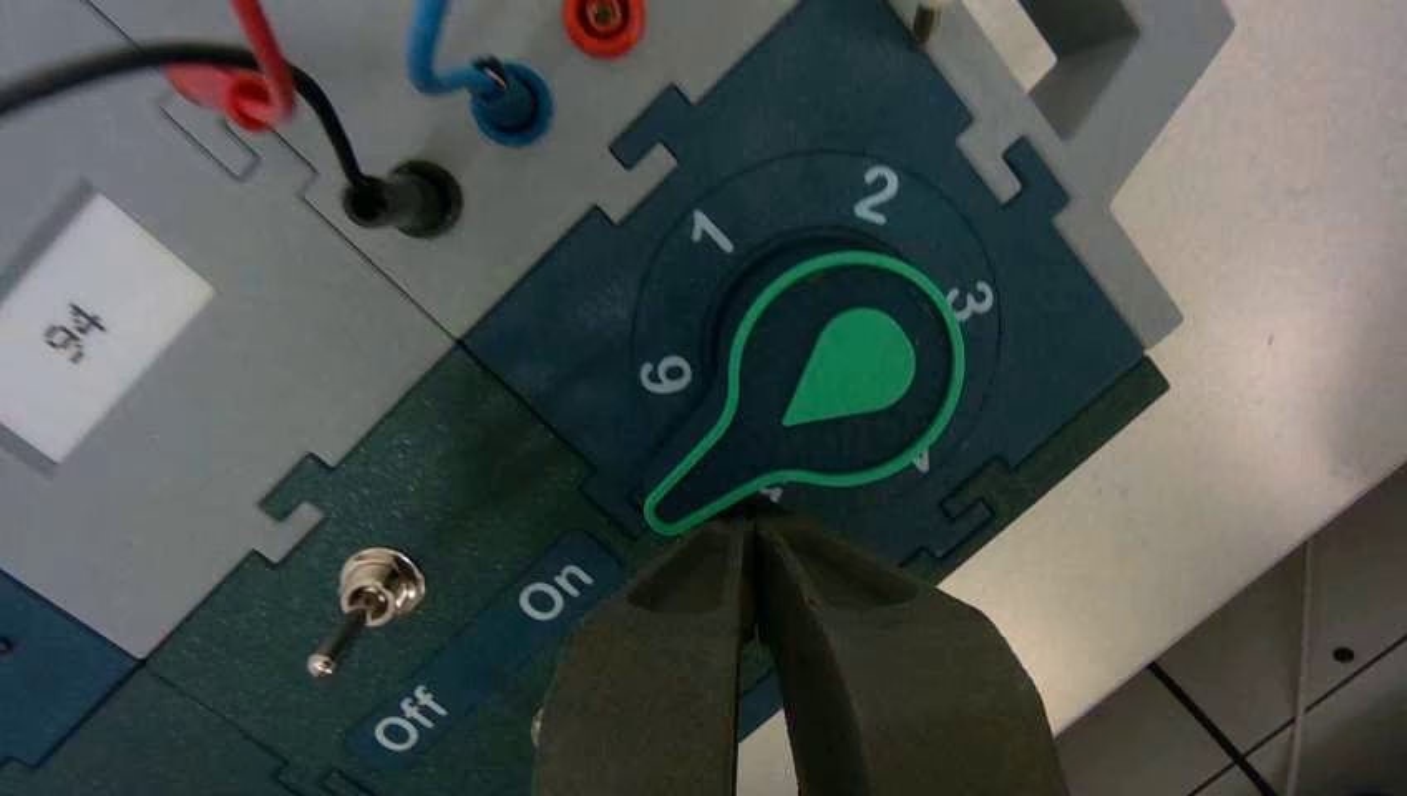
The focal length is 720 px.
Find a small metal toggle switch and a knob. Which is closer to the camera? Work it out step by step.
Small metal toggle switch: at (370, 602), depth ≈ 14.6 cm
Knob: at (847, 373), depth ≈ 12.6 cm
Comparison: 12.6 < 14.6
Answer: knob
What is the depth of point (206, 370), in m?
0.138
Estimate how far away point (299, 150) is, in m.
0.128
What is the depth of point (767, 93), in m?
0.131
